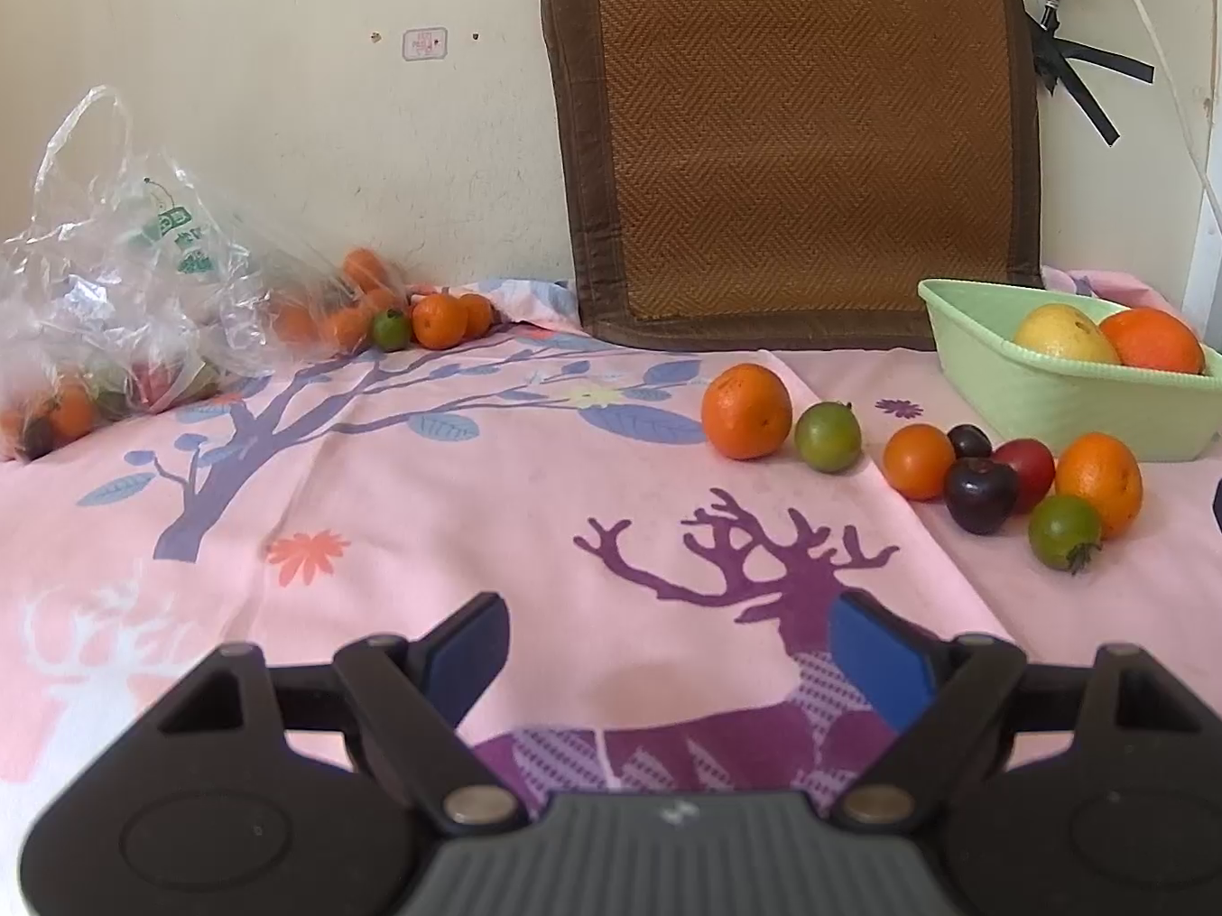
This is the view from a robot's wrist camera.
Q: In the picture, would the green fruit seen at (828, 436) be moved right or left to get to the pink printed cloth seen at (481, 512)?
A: Left.
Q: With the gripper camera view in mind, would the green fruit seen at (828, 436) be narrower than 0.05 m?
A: Yes.
